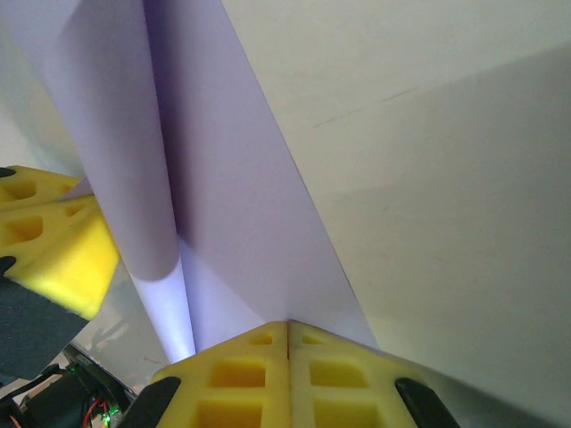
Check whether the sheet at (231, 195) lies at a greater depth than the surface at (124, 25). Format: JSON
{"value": true}
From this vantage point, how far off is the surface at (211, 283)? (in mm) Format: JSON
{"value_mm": 115}
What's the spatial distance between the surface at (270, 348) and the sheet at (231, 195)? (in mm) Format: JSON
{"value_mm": 36}
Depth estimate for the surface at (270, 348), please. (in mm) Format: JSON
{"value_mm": 76}
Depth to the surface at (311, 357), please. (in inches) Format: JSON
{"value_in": 2.8}
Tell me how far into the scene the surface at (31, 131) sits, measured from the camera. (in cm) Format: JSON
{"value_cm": 17.0}
